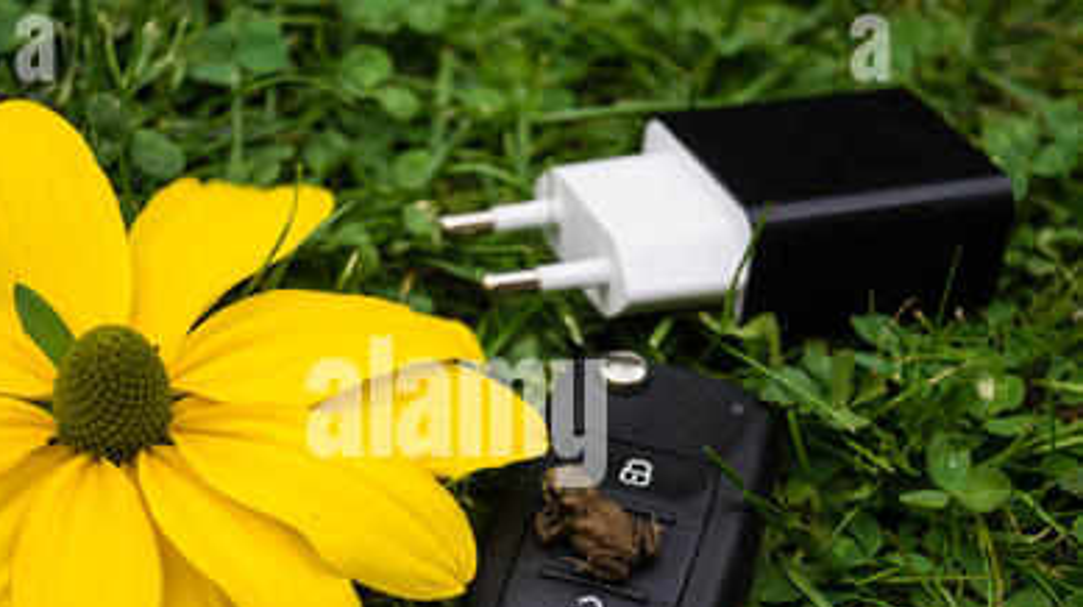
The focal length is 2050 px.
max dimension of the power adapter @ (775,213) (centimetres): 8.6
estimated width of the power adapter @ (775,213) (centimetres): 3.2
the yellow petal @ (310,346) tip-to-tip length (centimetres): 3.9
est. distance the black key fob @ (616,572) to the white plug @ (627,232) (centimetres): 6.4
